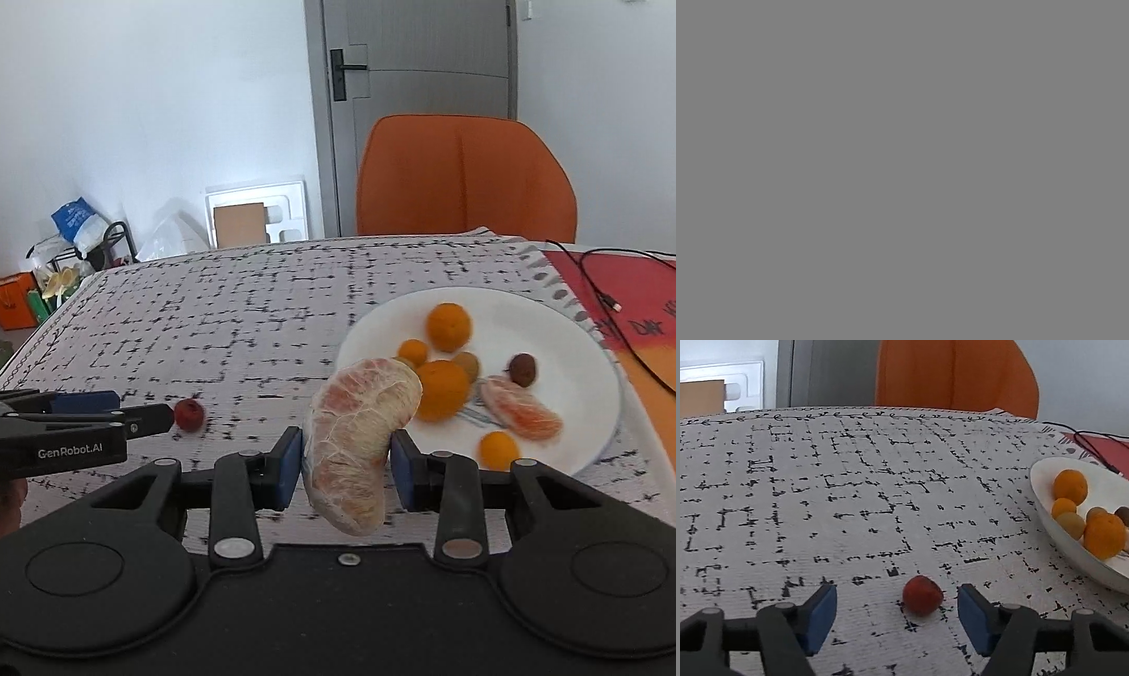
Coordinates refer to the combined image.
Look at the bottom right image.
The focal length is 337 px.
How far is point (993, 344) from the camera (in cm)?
77.0
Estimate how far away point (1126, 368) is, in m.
0.779
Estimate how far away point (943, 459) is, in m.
0.360
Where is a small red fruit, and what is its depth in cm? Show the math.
Position in the image: (922, 594)
Edges: (907, 582), (935, 610)
Size in pixels = √((935 − 907)² + (610 − 582)²) = 40 px
Actual size ≈ 2.4 cm
Distance from the camera = focal length × actual size / size in pixels = 337 × 2.4 / 40 = 20.2 cm
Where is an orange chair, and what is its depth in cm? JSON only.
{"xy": [957, 359], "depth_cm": 75.9}
